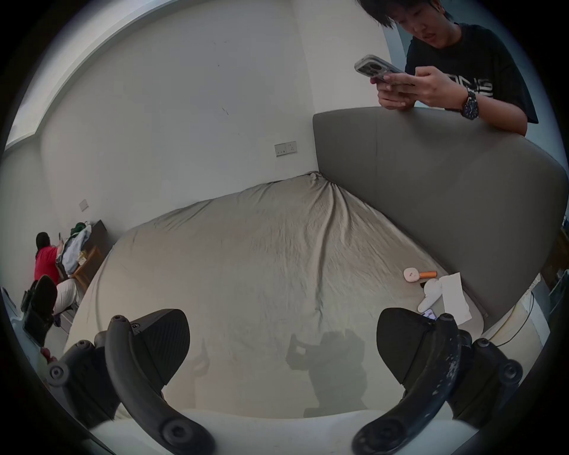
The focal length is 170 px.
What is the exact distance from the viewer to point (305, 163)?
136.4 centimetres

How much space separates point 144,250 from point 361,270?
1222 mm

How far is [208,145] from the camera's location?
3.598 feet

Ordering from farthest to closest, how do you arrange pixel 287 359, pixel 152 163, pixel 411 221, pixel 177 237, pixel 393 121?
pixel 152 163, pixel 177 237, pixel 411 221, pixel 393 121, pixel 287 359

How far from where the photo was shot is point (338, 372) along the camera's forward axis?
28.6 cm

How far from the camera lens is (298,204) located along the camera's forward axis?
979 mm

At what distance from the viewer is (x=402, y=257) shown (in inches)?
20.38

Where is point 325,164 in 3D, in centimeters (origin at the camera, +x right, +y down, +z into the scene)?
(31.0, -47.6, 118.8)

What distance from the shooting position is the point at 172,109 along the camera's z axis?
86.4 cm

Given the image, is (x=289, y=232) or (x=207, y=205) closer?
(x=289, y=232)

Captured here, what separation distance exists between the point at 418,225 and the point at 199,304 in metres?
0.852

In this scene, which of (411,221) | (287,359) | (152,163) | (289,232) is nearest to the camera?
(287,359)

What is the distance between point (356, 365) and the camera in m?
0.289

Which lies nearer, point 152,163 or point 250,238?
point 250,238

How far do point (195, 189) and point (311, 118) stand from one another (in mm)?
1119

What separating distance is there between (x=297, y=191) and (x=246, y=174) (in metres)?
0.467

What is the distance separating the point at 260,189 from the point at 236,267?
78.9 cm

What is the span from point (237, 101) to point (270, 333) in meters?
1.382

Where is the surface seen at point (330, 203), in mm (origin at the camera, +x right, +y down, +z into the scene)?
(257, -137, 909)

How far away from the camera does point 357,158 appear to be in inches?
30.64

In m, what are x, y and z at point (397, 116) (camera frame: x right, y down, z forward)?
(0.404, -0.399, 0.426)

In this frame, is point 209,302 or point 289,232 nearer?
point 209,302

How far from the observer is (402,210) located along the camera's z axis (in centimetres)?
57.8
